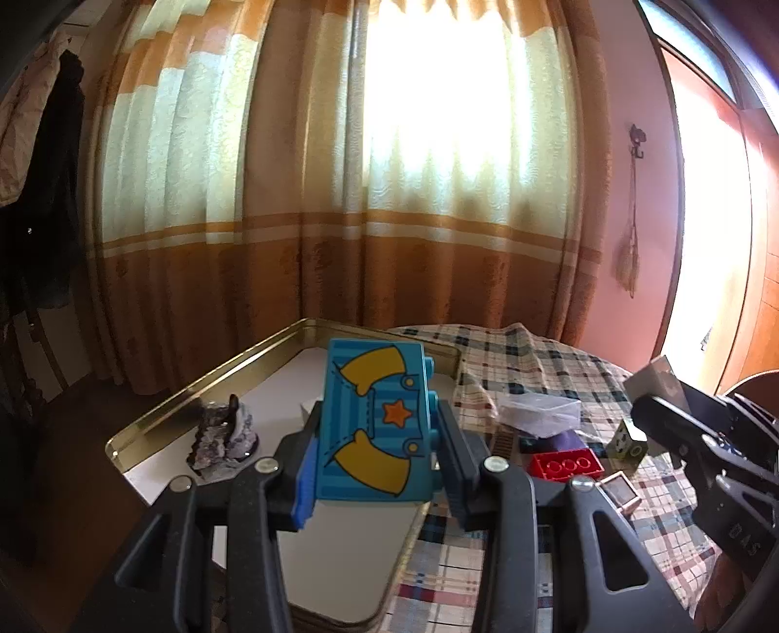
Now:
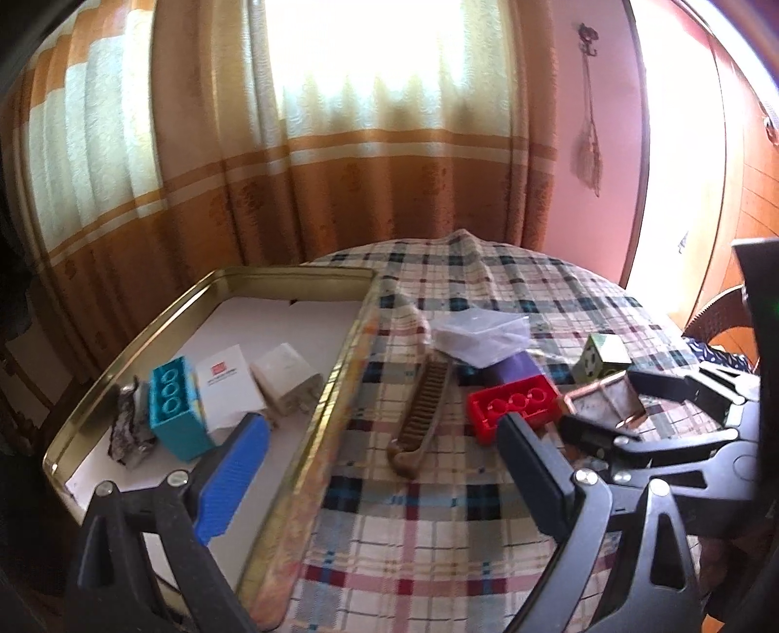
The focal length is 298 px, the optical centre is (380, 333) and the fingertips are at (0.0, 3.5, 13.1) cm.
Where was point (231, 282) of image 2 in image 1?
[318, 332]
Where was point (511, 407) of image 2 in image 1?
[563, 468]
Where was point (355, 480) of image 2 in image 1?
[440, 518]
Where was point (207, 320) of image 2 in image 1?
[289, 362]
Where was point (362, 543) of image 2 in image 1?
[448, 567]
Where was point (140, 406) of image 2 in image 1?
[240, 425]
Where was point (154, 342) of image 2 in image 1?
[244, 369]
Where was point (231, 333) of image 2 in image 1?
[312, 379]
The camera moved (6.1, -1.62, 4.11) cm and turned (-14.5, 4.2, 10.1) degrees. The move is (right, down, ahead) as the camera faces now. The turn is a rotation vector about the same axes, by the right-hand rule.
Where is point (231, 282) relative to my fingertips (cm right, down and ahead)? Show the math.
In image 1: (318, 332)
Lens distortion: too large to triangulate
Estimated depth ≈ 30.6 cm
Right of the camera ≈ -17.1 cm
Down from the camera ≈ -5.8 cm
From the fingertips = (right, down, depth) - fingertips = (-17.1, -5.8, 30.6) - (0.0, 3.5, 13.1) = (-17.1, -9.3, 17.5) cm
If I closed now, would that point be between the fingertips? no
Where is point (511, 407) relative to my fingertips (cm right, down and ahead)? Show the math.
In image 1: (563, 468)
Lens distortion: too large to triangulate
Estimated depth ≈ 17.3 cm
Right of the camera ≈ 8.3 cm
Down from the camera ≈ 4.7 cm
From the fingertips = (right, down, depth) - fingertips = (8.3, 4.7, 17.3) - (0.0, 3.5, 13.1) = (8.3, 1.2, 4.2) cm
If I closed now, would that point be between the fingertips? no
